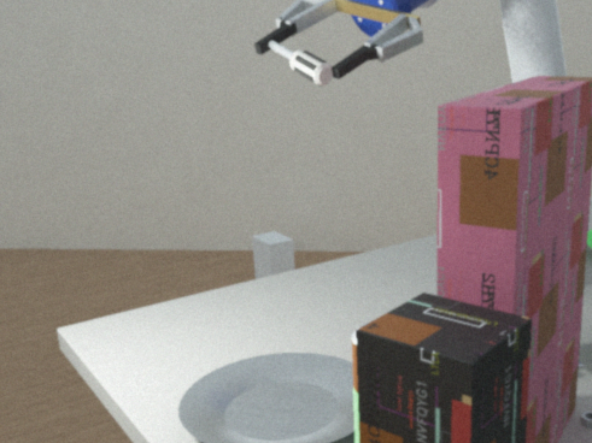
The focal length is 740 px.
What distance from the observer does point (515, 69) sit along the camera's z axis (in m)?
0.90

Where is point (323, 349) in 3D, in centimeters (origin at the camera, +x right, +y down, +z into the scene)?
(3.1, 14.3, 82.3)

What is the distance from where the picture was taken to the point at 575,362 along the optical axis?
2.088 feet

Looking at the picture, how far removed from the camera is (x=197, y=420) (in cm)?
67.1

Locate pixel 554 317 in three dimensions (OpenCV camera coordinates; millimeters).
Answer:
(196, 73, 546)

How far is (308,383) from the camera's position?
74.2 cm

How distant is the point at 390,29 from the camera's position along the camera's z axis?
0.76m

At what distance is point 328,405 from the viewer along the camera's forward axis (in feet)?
2.29

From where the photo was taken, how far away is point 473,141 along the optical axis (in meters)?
0.44

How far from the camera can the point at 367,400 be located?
0.40 m

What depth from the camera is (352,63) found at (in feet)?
2.39
